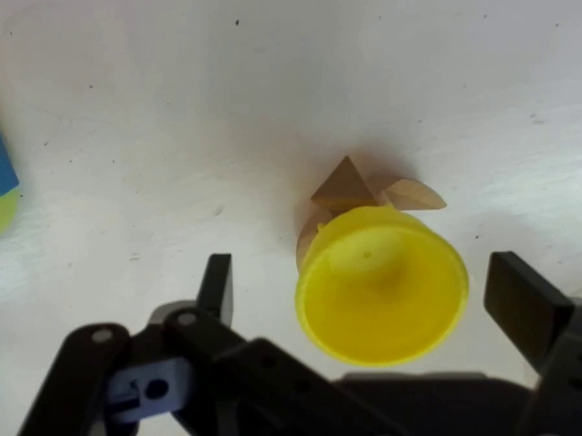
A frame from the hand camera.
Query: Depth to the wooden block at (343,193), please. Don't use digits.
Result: nineteen centimetres
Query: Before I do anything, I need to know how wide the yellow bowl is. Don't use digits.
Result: six centimetres
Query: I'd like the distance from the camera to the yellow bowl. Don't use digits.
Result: nineteen centimetres
